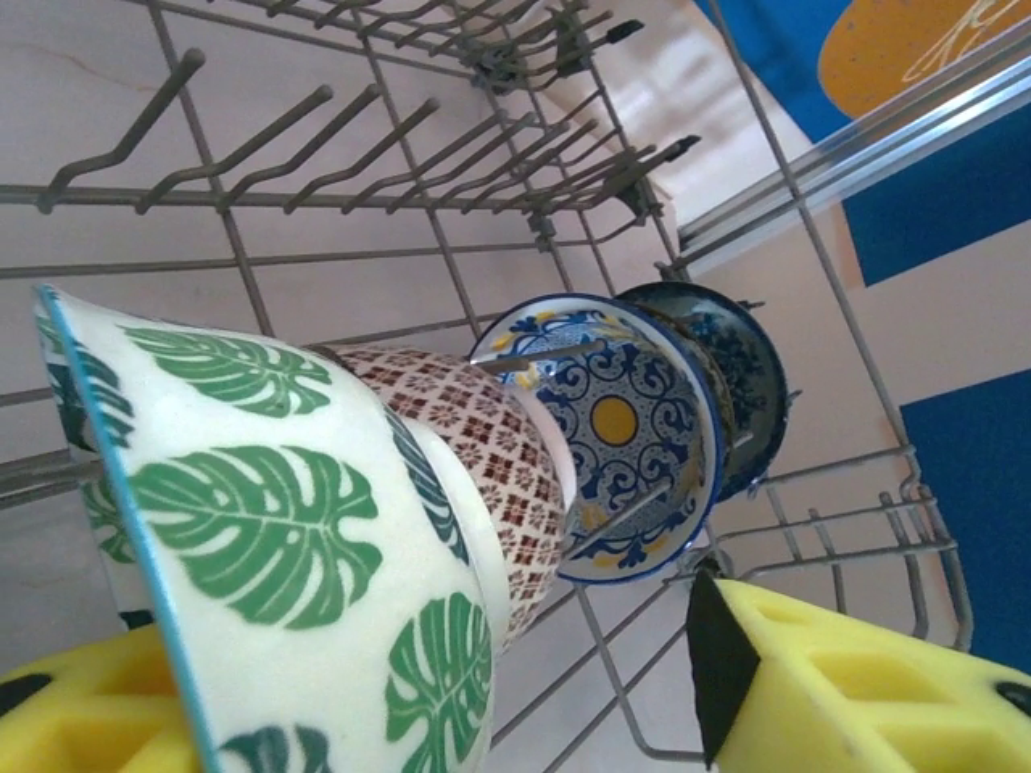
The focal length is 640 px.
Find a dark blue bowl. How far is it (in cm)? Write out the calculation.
Pixel: (741, 377)
Edges: (675, 282), (767, 465)
Size in pixels = √((767 − 675)² + (465 − 282)²) = 205 px
Physical size ≈ 9.9 cm
Distance from the camera = focal length × physical size / size in pixels = 640 × 9.9 / 205 = 30.9 cm
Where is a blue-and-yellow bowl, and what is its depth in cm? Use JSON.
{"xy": [621, 429], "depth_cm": 29.5}
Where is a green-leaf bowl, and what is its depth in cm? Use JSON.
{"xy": [289, 548], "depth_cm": 6.5}
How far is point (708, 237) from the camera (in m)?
0.643
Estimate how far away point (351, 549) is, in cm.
7.2
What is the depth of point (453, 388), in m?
0.168
